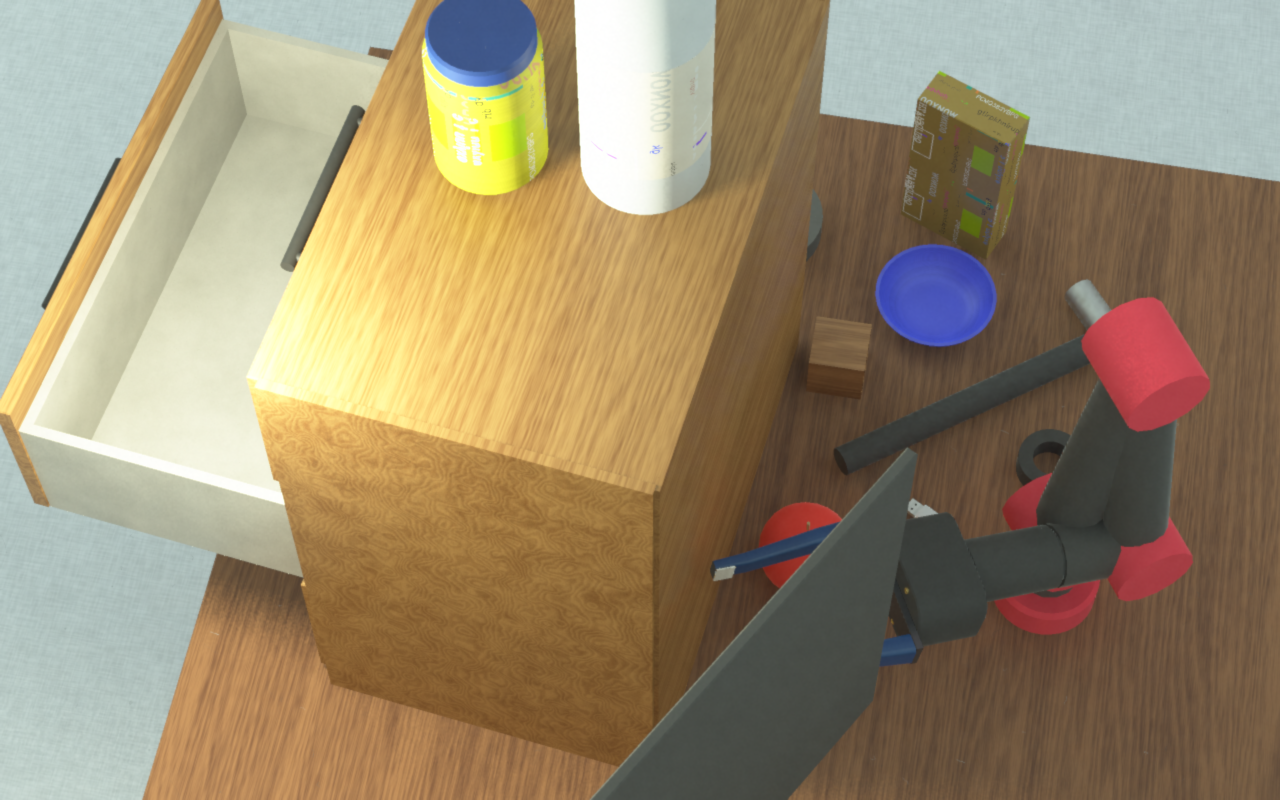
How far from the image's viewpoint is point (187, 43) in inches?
79.81

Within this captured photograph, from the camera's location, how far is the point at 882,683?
2.080m

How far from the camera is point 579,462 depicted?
5.416 feet

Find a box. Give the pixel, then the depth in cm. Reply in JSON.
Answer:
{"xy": [963, 164], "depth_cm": 219.6}

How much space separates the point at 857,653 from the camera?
1.784 m

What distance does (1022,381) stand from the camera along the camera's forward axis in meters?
2.195

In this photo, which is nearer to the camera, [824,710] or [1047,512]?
[824,710]

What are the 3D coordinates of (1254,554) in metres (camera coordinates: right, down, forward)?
(0.506, 0.127, 2.137)

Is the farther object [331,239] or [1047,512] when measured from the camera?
[1047,512]

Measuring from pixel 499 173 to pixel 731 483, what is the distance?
398 mm

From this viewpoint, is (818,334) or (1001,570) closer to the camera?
(1001,570)

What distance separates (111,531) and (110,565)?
0.140 ft

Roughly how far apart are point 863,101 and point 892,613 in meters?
1.366

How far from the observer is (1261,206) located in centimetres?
231.3

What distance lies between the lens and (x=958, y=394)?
2188mm

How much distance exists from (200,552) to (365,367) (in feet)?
4.123

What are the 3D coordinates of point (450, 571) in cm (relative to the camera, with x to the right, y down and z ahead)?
(-13.4, 12.1, 182.9)

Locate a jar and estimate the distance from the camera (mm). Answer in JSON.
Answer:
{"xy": [486, 93], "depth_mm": 1655}

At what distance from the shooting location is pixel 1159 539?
6.477 ft
